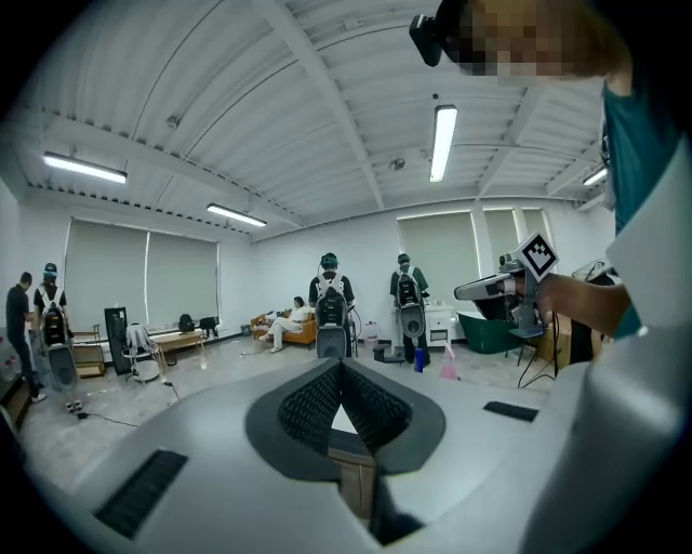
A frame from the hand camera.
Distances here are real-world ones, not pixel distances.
Operator: Tell me how far it is between pixel (x=237, y=242) and pixel (x=343, y=194). Round it. Tell me briefly.
Robot: About 351 centimeters, straight-line.
Operator: Compute the depth of pixel (x=214, y=372) in camera coordinates. Round it. Answer in a sentence.
Robot: The camera is 202 centimeters from pixel (x=214, y=372).
Operator: what depth is pixel (x=343, y=194) at
Round it. Tell me briefly.
Robot: Close to 297 centimeters.
Operator: How far back from the lens is pixel (x=387, y=176)? Round it. Tell me briefly.
Robot: 246 centimeters or so.
